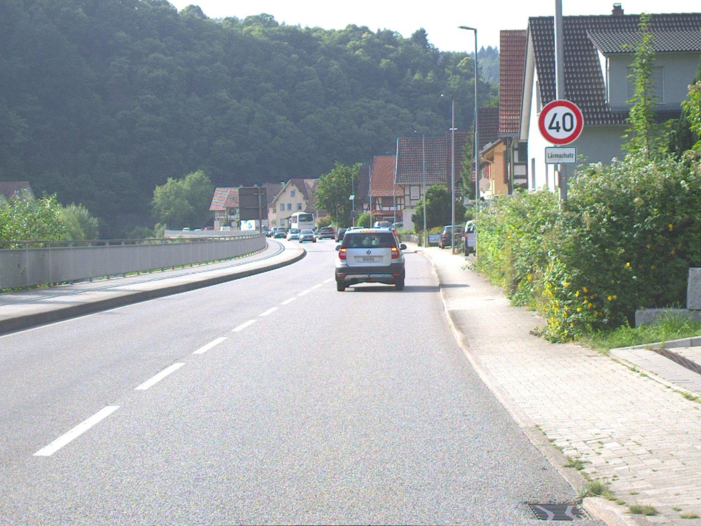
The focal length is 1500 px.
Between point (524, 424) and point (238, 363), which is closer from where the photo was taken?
point (524, 424)

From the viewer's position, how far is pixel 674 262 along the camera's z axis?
19115 millimetres

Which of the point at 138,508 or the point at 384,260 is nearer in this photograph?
the point at 138,508

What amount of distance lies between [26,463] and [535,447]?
11.8 feet

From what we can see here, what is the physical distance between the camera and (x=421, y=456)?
1036 cm

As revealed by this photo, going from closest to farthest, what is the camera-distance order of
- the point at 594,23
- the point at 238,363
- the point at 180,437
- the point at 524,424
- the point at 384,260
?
the point at 180,437 → the point at 524,424 → the point at 238,363 → the point at 384,260 → the point at 594,23

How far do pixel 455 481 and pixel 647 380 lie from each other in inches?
222

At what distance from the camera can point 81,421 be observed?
12.3m

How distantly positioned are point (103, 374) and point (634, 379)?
574cm

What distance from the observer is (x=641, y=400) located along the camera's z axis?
13.0m

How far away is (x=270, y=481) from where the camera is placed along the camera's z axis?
30.5 ft

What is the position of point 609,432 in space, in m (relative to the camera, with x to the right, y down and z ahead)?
(1.92, 1.25, 11.15)

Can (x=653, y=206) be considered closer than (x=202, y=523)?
No

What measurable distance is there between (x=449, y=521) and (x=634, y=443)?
9.42ft

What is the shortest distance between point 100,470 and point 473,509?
8.44 feet

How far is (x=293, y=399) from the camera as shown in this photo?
45.8 feet

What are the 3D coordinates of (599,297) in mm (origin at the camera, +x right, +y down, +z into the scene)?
(3165, 437, 19140)

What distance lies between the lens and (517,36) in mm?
76132

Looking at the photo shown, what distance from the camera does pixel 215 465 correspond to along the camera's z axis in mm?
9914

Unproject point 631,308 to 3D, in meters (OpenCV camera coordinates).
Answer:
(3.54, 0.56, 18.92)

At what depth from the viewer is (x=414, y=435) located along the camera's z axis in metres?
11.5

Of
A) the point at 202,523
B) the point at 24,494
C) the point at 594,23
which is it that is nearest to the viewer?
the point at 202,523

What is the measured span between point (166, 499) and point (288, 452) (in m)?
2.10
